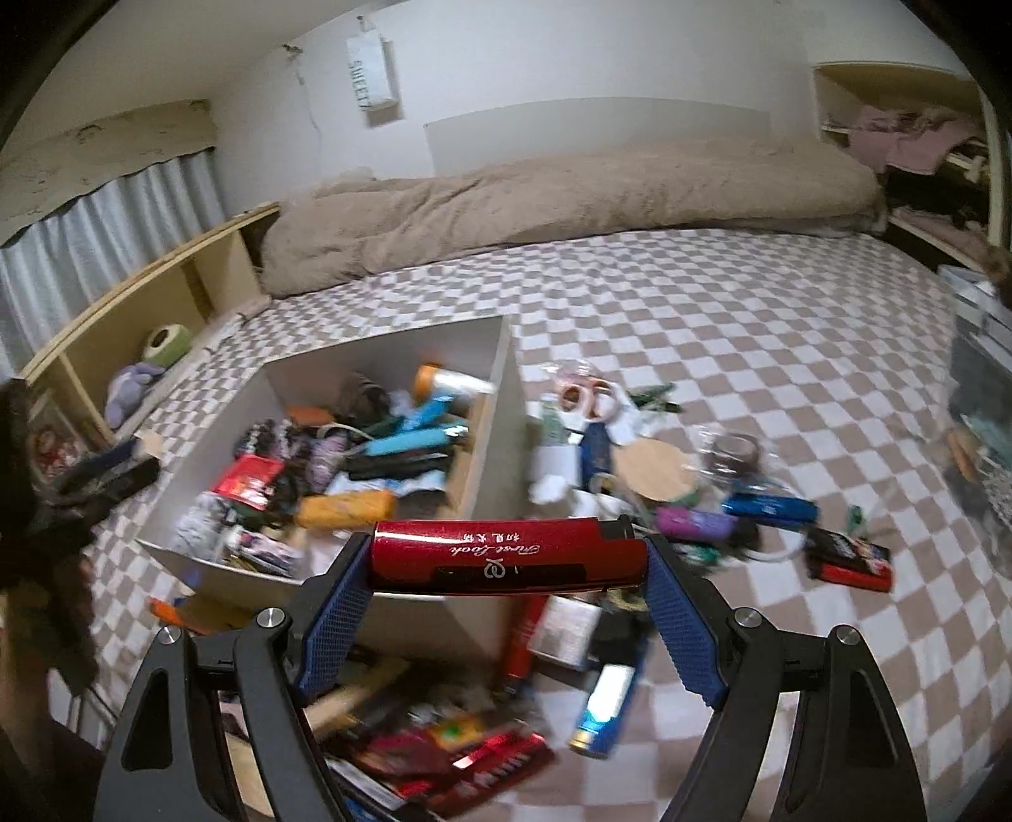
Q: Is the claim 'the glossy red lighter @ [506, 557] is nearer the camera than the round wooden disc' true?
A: yes
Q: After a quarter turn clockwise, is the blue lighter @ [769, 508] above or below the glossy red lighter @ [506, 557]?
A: below
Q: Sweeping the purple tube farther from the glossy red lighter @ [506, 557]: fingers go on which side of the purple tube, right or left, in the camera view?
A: left
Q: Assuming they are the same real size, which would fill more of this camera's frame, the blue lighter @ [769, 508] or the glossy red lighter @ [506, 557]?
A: the glossy red lighter
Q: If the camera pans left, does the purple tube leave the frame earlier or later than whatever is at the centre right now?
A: earlier
